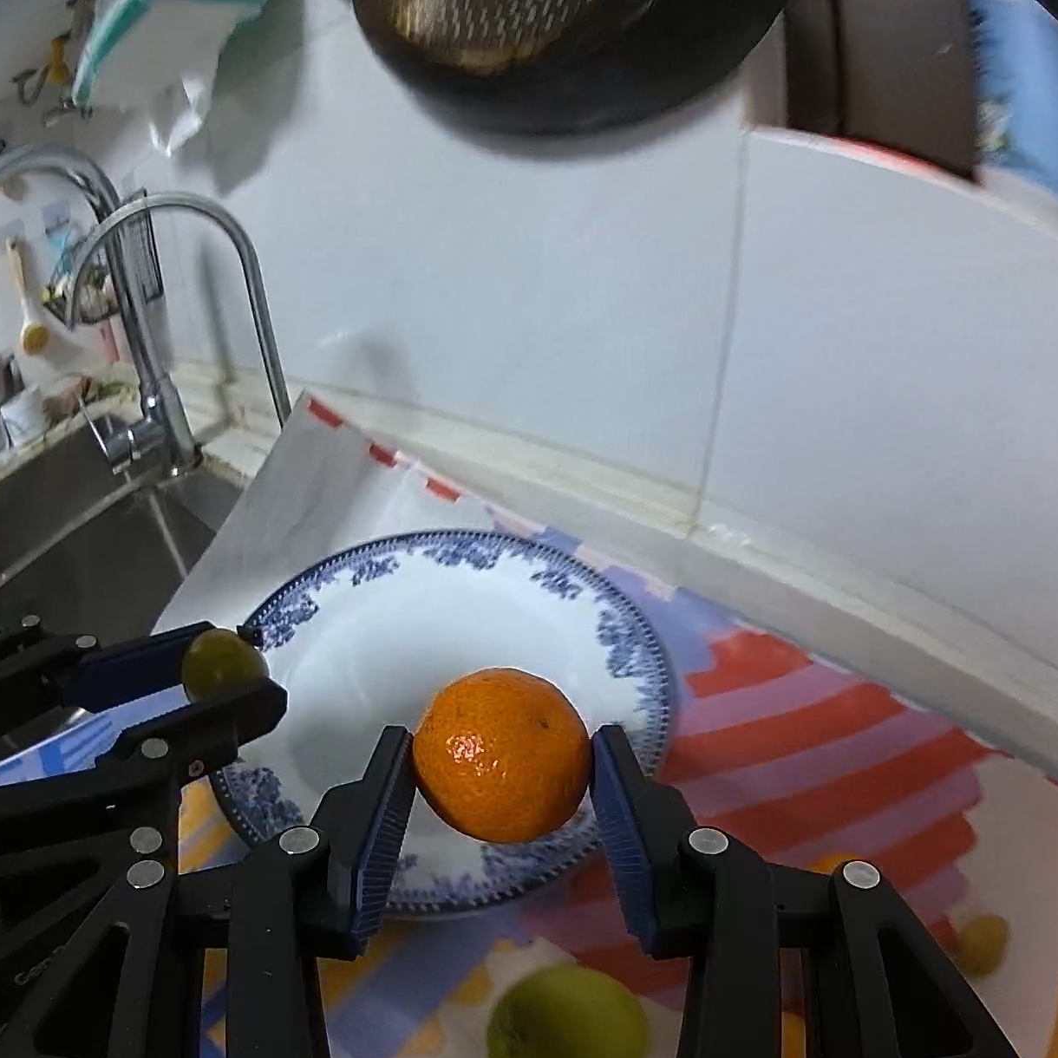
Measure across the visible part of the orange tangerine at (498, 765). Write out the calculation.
Physical size: about 4.0 cm
Edges: (464, 834), (542, 678)
Size in pixels = sqrt((542 - 464)^2 + (834 - 678)^2) = 174 px
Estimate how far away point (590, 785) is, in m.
0.115
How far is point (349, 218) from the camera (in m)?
0.285
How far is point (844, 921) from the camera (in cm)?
5.3
